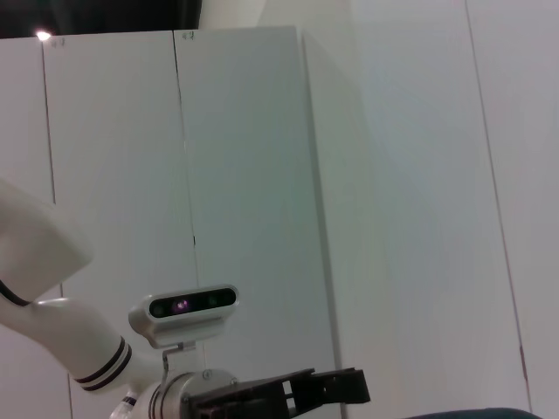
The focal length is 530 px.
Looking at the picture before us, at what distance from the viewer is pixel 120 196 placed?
128.3 centimetres

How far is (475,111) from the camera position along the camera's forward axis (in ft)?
2.31

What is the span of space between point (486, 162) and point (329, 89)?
55.7 centimetres

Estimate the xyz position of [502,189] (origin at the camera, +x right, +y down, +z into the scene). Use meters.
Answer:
(0.274, -0.027, 0.672)

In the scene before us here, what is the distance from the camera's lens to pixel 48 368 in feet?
4.21

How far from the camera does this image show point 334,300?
1.29 m

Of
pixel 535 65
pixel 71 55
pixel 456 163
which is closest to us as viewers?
pixel 535 65

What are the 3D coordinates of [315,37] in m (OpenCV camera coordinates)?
(0.070, -0.400, 1.224)

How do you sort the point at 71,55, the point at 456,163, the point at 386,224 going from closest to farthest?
the point at 456,163, the point at 386,224, the point at 71,55

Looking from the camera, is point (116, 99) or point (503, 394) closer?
point (503, 394)

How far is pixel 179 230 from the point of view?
129.3 centimetres

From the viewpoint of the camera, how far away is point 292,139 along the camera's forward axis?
132.5 cm

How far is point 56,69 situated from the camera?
50.22 inches

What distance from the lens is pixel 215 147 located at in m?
1.31

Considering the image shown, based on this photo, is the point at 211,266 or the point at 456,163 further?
the point at 211,266

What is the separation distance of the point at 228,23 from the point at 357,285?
4.277 ft

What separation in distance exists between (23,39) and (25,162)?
295 mm

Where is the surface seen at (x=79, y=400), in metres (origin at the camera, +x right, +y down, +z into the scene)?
(-0.502, 0.461, 1.301)

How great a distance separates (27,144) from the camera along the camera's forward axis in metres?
1.27

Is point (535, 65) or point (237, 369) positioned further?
point (237, 369)

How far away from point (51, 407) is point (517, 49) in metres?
1.26

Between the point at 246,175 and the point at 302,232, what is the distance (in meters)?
0.20

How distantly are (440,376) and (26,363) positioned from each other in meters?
0.97
